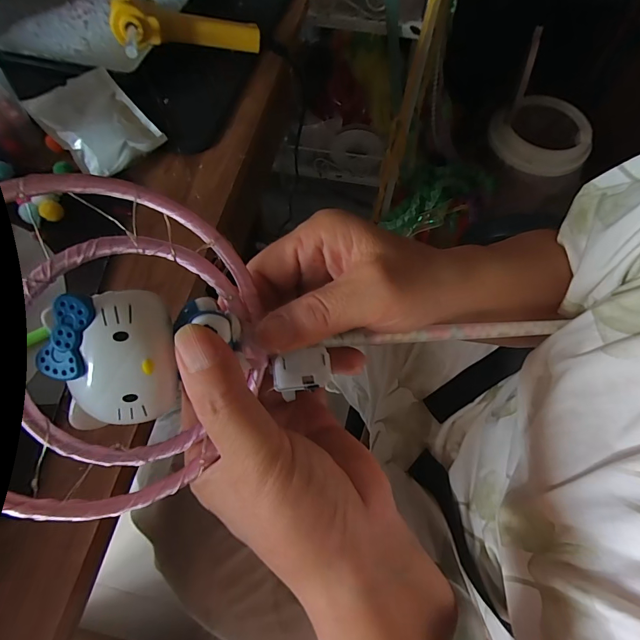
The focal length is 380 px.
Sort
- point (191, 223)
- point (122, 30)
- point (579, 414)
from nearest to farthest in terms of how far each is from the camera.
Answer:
1. point (191, 223)
2. point (579, 414)
3. point (122, 30)

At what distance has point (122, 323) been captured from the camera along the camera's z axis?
0.138 m

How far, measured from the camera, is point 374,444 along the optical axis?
0.419 m

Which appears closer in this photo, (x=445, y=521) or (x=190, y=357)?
(x=190, y=357)

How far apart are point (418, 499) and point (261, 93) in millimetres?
415

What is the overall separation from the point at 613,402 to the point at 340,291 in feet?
0.535

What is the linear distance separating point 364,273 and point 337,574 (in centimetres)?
11.5

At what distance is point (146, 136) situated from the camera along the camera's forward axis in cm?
31.3

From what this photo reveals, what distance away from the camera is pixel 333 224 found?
0.573 ft

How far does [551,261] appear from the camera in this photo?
27.0 centimetres

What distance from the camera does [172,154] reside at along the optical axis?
0.319 m

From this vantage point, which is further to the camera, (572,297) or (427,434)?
(427,434)

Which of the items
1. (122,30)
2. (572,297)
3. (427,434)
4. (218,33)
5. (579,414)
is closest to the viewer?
(579,414)

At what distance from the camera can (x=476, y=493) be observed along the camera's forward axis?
1.108 feet

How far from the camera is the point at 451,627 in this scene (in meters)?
0.154

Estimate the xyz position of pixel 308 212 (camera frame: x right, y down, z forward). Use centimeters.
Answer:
(-2.9, -26.0, 92.7)

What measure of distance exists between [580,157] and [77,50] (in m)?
1.016

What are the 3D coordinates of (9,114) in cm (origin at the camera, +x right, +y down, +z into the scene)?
(-24.9, -16.5, 30.6)

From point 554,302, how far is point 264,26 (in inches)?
17.22

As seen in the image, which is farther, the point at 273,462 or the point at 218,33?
the point at 218,33

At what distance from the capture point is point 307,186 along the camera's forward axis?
88.2 centimetres

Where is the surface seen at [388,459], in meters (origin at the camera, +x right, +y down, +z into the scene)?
(0.074, 0.149, 0.407)

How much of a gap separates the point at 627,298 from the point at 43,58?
49.3cm
